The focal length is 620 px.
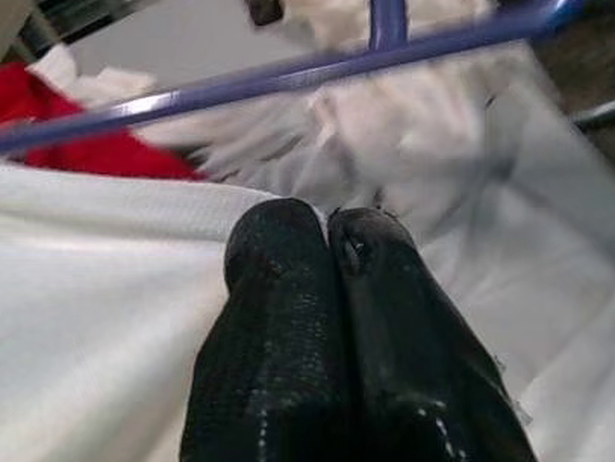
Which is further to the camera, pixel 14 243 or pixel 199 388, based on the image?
pixel 14 243

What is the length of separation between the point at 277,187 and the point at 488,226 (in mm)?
94

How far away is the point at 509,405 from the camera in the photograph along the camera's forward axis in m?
0.06

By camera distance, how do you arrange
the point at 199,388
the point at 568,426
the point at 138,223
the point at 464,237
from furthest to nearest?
the point at 464,237
the point at 568,426
the point at 138,223
the point at 199,388

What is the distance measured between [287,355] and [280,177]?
227 mm

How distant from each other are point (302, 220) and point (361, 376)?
27 mm

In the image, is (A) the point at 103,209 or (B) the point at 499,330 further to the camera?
(B) the point at 499,330

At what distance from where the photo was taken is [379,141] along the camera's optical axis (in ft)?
0.98

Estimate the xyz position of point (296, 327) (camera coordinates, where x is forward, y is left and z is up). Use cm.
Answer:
(6.4, 0.1, -1.0)

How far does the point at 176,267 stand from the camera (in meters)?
0.11

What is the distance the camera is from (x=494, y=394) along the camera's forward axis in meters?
0.06

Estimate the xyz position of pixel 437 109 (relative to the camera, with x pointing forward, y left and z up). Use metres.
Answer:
(0.302, -0.063, 0.060)

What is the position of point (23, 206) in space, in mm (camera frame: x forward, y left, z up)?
(119, 58, 5)

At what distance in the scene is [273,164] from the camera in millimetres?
294

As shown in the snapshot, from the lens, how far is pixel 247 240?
0.08 m

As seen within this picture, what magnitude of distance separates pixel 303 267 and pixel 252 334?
0.039ft

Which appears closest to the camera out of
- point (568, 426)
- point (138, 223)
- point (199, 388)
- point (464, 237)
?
point (199, 388)

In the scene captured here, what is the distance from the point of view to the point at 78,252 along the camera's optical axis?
0.387 ft

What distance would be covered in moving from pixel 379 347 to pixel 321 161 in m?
0.23

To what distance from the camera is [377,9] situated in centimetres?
12.9

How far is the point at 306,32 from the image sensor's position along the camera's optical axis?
0.46m

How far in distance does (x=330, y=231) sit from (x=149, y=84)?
41.5 centimetres

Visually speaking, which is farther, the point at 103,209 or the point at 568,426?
the point at 568,426
